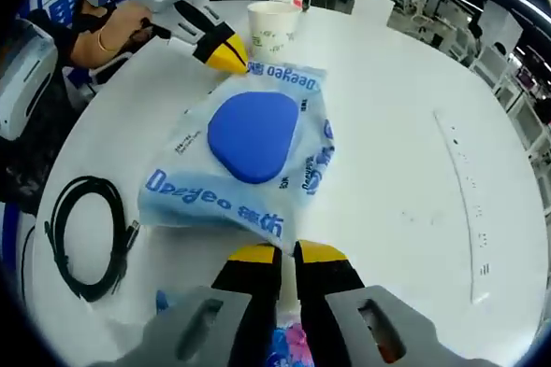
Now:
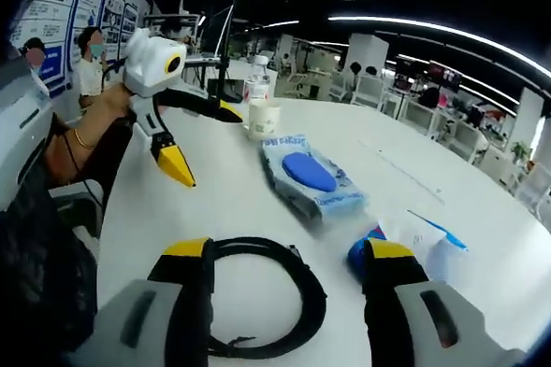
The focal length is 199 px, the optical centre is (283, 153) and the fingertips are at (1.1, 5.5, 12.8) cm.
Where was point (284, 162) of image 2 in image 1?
[230, 100]
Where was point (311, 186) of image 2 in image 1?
[216, 154]
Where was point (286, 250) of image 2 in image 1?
[122, 219]
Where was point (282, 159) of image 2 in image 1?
[232, 95]
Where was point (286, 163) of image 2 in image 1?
[227, 104]
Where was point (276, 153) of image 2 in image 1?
[234, 85]
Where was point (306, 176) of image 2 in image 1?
[229, 134]
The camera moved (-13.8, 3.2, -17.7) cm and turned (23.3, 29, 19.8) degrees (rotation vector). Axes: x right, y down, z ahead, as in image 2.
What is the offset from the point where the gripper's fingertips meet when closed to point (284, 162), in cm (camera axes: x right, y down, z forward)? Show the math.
Same point in image 1: (230, 100)
Lens distortion: small
Corrected for the turn = (230, 100) rotated by (-23.3, -29, -19.8) degrees = (87, 229)
Parallax in x = 87 - 284 = -197 px
Pixels from centre = 87 - 283 = -196 px
Depth = (focal length * move right - pixels from centre * move ahead) / parallax = (199 * (-13.8) - (-196) * (-17.7)) / (-197) = (-2746.2 - 3469.2) / (-197) = -6215.4 / (-197) = 31.6 cm
Right of the camera = (x - centre x) * depth / focal length = (284 - 283) * 31.6 / 199 = 0.2 cm
Down from the camera = (y - centre y) * depth / focal length = (162 - 153) * 31.6 / 199 = 1.4 cm
Offset = (right, down, depth) - fingertips = (0.2, 1.4, 31.6) - (1.1, 5.5, 12.8) = (-0.9, -4.1, 18.8) cm
Between the fingers? no
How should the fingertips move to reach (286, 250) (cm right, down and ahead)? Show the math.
Same point in image 1: (122, 219)
Lens distortion: too large to triangulate
Depth by eye ~ 18.5 cm
Right of the camera ~ 0.3 cm
Down from the camera ~ 10.0 cm
Offset = (right, down, depth) - fingertips = (0.3, 10.0, 18.5) - (1.1, 5.5, 12.8) = (-0.8, 4.5, 5.7) cm
Between the fingers? no
